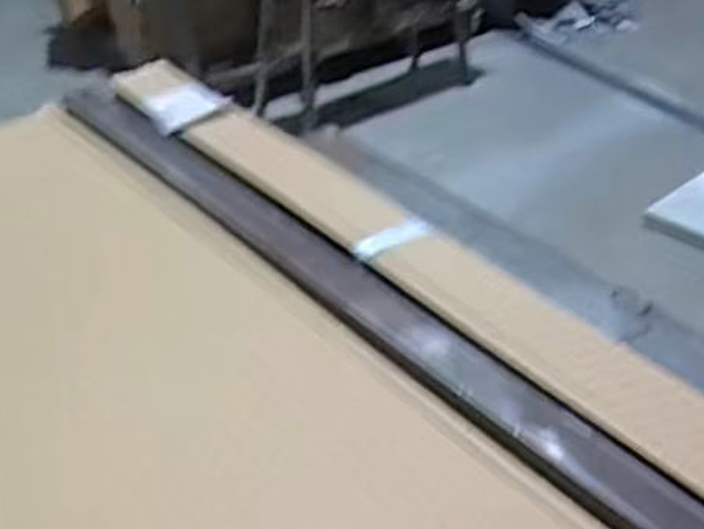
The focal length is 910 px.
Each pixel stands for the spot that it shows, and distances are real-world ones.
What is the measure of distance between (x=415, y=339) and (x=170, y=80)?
0.612 m

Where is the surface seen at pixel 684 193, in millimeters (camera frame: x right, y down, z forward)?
(864, -183, 2349)

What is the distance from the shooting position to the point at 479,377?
617 millimetres

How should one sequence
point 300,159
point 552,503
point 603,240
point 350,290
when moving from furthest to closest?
point 603,240
point 300,159
point 350,290
point 552,503

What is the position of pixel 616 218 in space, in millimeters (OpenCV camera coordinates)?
(704, -122, 2413)

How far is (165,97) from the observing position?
111.1cm

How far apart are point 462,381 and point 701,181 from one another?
6.545 ft

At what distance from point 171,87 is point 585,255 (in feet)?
4.994

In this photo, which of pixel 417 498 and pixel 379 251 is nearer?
pixel 417 498

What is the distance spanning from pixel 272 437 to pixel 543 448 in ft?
0.600

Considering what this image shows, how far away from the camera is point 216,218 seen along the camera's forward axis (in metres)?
0.820

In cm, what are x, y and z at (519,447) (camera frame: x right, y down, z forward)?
(10.7, 11.6, 56.9)

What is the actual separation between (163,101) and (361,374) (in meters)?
0.579

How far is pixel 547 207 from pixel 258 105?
973mm

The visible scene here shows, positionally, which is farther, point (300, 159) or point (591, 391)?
point (300, 159)

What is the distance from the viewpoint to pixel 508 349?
2.164 feet

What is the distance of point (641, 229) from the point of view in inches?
93.51

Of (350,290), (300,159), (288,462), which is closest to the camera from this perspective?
(288,462)

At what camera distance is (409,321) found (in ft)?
2.239

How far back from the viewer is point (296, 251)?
767 mm

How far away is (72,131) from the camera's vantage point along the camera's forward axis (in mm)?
1022

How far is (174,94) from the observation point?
3.674 feet

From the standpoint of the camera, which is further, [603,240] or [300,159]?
[603,240]
